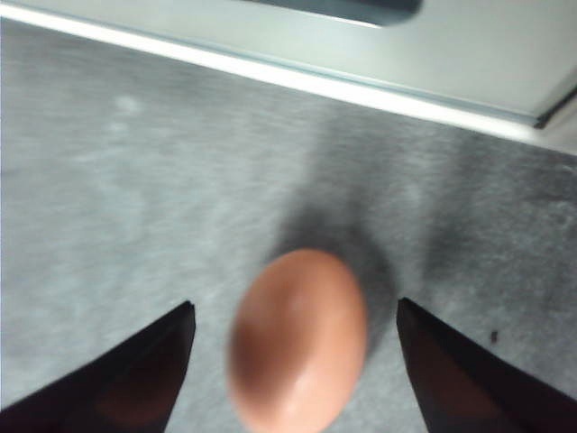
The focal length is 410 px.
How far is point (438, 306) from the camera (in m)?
0.142
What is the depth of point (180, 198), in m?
0.170
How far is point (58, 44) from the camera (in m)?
0.193
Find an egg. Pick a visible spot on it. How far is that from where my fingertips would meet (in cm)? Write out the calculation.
Where the fingertips would meet: pixel (298, 312), depth ≈ 12.3 cm
Egg: pixel (297, 345), depth ≈ 11.6 cm
Forward = object depth − fingertip depth = 11.6 − 12.3 = -0.7 cm
Right of the fingertips ≈ 0.0 cm
Down from the fingertips ≈ 0.7 cm
Straight-line distance = √(forward² + right² + down²) = √((-0.7)² + 0.0² + 0.7²) = 1.0 cm
